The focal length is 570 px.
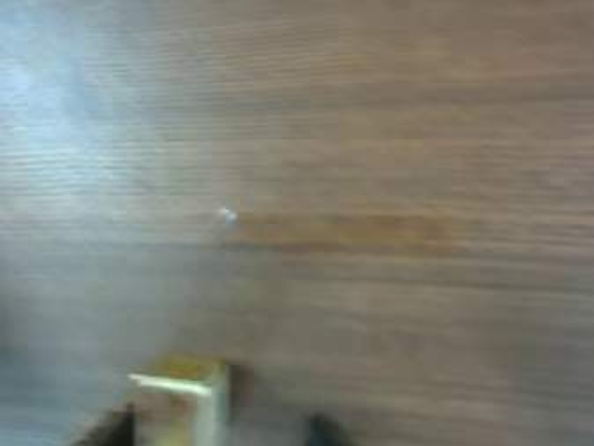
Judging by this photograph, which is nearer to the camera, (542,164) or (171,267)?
(542,164)

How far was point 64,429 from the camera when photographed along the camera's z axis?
0.25m

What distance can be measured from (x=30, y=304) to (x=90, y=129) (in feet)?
0.28

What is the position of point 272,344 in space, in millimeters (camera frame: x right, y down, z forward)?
(-11, 50, 235)

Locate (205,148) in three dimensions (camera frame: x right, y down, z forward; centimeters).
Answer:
(-3.8, -3.0, 23.1)

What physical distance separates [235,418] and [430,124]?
0.467 ft

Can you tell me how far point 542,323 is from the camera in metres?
0.22

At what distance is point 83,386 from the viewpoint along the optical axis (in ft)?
0.81

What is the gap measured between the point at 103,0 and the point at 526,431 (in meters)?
0.24

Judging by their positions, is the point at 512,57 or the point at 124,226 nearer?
the point at 512,57

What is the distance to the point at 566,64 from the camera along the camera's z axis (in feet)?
0.70

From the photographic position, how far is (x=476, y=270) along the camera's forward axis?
0.732ft

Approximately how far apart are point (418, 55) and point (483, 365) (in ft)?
0.39

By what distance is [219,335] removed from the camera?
23.7 cm

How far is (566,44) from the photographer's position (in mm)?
213

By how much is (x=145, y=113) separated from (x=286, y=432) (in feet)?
0.48

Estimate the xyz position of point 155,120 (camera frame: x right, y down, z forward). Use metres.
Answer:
(-0.059, -0.042, 0.232)

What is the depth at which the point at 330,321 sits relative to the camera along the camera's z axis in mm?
231

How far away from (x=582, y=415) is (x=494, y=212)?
81 millimetres

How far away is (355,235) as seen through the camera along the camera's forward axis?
227 mm
